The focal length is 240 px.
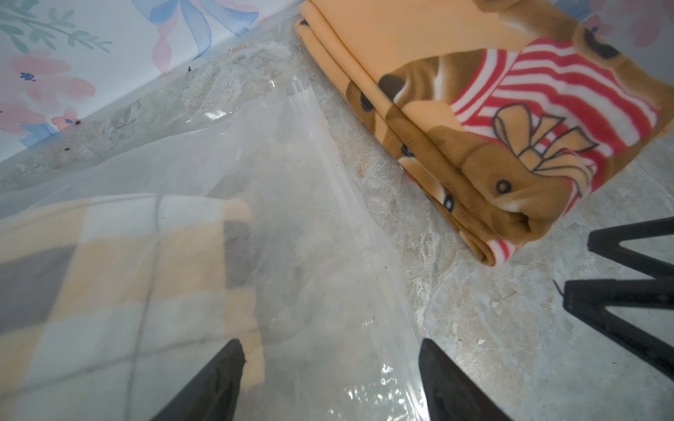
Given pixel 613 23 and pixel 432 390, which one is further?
pixel 613 23

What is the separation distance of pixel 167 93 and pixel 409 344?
0.48 meters

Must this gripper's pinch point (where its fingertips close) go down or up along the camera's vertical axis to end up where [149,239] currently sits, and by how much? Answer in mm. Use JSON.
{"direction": "up", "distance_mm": 30}

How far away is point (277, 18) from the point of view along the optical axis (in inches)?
16.10

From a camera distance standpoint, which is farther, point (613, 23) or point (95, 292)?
point (613, 23)

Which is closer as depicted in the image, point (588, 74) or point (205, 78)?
point (588, 74)

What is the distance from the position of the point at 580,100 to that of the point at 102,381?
1.649 feet

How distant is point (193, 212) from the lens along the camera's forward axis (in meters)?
0.22

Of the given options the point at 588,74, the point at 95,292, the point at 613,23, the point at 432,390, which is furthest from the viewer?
the point at 613,23

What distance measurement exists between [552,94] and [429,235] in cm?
21.2

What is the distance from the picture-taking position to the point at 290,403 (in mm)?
255

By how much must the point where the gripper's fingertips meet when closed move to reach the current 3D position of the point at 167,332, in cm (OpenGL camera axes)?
(-12.0, -3.0, -7.6)

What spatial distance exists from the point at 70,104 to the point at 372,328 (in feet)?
1.76

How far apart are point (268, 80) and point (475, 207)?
0.34 meters

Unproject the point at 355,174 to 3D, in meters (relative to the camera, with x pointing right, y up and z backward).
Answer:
(0.031, 0.051, -0.320)

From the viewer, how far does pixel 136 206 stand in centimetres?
21.6

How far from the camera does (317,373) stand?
0.26 metres

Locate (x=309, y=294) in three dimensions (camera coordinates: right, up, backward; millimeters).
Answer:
(-27, -90, -282)

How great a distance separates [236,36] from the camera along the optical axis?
0.40 m

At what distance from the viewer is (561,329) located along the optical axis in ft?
0.86

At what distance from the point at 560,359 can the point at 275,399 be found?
31.5 cm

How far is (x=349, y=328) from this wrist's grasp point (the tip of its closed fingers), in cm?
19.2

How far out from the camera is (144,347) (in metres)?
0.16

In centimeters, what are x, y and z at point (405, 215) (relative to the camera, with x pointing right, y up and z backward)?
(9.5, -0.2, -30.3)

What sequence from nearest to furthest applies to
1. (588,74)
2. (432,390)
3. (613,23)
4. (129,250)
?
(432,390), (129,250), (588,74), (613,23)

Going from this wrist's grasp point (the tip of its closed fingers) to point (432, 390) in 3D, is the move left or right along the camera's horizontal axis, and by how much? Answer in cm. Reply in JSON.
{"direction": "right", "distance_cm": 3.5}

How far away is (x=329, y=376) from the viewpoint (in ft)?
0.85
